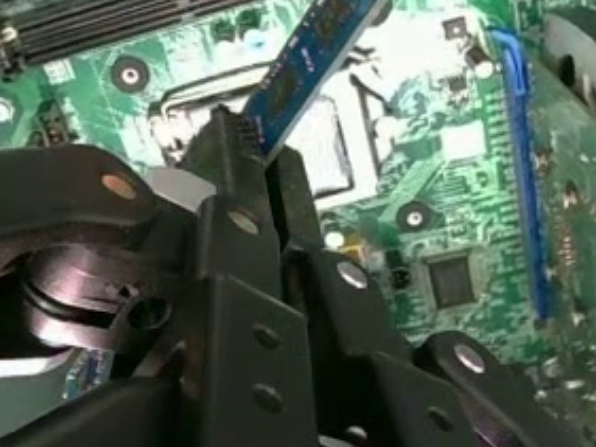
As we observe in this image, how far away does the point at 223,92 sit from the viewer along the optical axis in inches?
10.25

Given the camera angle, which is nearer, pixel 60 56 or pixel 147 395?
pixel 147 395

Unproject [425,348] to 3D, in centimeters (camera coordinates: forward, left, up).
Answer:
(12.6, -1.8, -1.8)

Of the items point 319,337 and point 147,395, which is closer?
point 147,395

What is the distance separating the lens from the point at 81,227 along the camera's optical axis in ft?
0.344

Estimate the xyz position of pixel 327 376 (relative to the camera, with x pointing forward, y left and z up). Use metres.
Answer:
(0.111, -0.004, -0.020)

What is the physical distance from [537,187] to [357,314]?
6.38 inches

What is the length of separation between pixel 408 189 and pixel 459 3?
0.063m

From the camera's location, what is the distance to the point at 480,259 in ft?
0.995

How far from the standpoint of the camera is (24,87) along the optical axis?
0.255 meters

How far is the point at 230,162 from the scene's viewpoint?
0.146 meters

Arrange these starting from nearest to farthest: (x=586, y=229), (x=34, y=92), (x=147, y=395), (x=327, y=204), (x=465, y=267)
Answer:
(x=147, y=395) < (x=586, y=229) < (x=34, y=92) < (x=327, y=204) < (x=465, y=267)

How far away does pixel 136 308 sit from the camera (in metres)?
0.116

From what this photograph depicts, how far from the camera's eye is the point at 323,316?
119mm

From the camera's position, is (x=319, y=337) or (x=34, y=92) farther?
(x=34, y=92)

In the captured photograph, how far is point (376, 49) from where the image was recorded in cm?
25.9

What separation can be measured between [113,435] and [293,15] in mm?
192

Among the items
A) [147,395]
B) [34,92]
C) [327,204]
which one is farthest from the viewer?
[327,204]

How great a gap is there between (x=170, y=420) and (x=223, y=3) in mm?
179

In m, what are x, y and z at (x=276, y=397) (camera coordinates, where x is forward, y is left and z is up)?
(0.087, 0.002, -0.018)

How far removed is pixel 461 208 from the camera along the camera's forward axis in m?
0.292

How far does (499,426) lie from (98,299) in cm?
5.6

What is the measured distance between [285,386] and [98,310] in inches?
1.42
